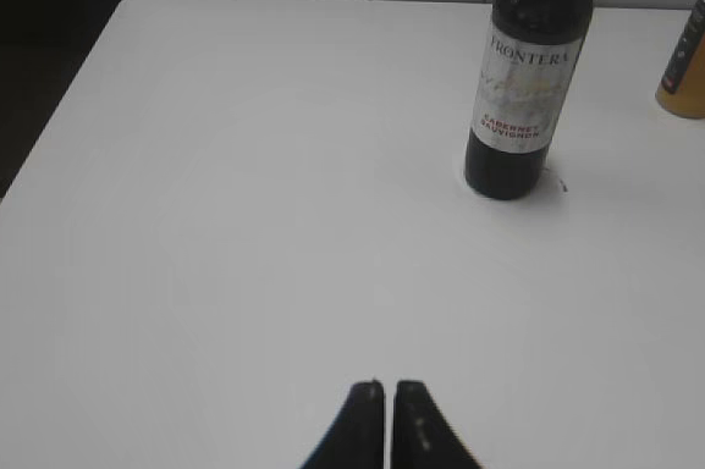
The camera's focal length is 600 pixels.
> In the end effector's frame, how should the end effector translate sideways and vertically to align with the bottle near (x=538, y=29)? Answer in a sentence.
Aligning the claw with the bottle near (x=538, y=29) in the gripper frame takes 0.090m right and 0.080m up.
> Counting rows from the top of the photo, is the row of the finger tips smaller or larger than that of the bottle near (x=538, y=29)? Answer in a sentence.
The row number is larger for the finger tips.
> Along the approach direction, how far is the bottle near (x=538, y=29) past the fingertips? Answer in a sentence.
The remaining forward travel before the fingers are even with the bottle near (x=538, y=29) is 0.279m.
